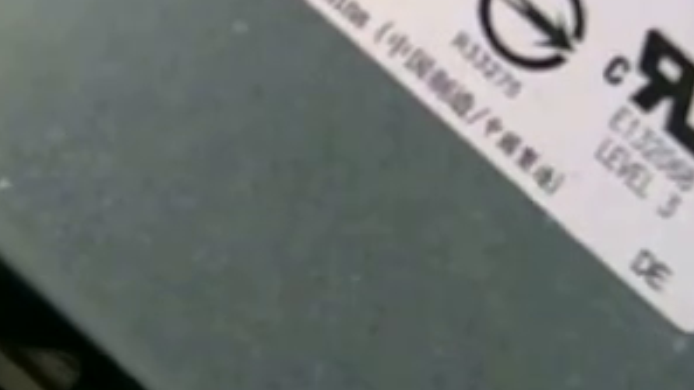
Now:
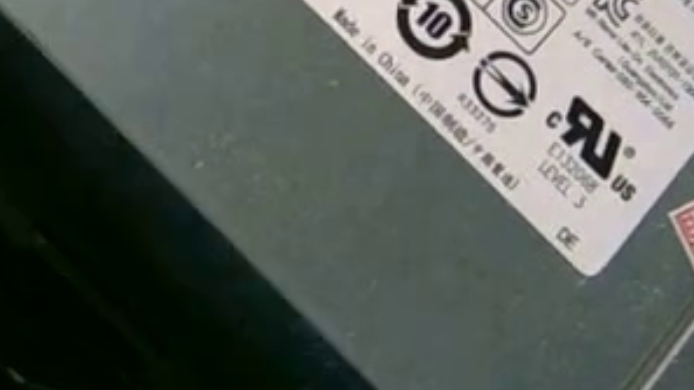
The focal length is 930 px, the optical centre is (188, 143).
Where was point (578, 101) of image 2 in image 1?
[655, 37]
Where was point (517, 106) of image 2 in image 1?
[555, 50]
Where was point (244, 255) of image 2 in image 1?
[89, 337]
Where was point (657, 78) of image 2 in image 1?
out of view
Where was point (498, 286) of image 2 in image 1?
[538, 359]
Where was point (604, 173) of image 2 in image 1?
out of view
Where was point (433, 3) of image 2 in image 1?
out of view
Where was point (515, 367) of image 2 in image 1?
out of view
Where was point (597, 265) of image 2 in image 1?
out of view
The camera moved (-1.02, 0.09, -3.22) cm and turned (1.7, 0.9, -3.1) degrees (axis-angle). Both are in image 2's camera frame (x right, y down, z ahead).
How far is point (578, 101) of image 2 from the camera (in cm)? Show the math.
Same point in image 1: (655, 37)
Lens distortion: small
With the camera's turn undone = (655, 37) rotated by (-1.7, -0.9, 3.1) degrees = (640, 90)
Shift in x = 640 - 578 = 62 px
Pixels from centre = 640 - 188 = 452 px
Depth = (focal length · move right - pixels from centre · move ahead) / shift = (930 · (-1.02) - 452 · (-3.22)) / 62 = (-948.6 - (-1455.44)) / 62 = 506.84 / 62 = 8.2 cm
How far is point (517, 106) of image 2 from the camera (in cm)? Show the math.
Same point in image 1: (555, 50)
Lens distortion: small
With the camera's turn undone = (555, 50) rotated by (-1.7, -0.9, 3.1) degrees = (541, 98)
Shift in x = 541 - 517 = 24 px
Pixels from centre = 541 - 188 = 353 px
Depth = (focal length · move right - pixels from centre · move ahead) / shift = (930 · (-1.02) - 353 · (-3.22)) / 24 = (-948.6 - (-1136.66)) / 24 = 188.06 / 24 = 7.8 cm
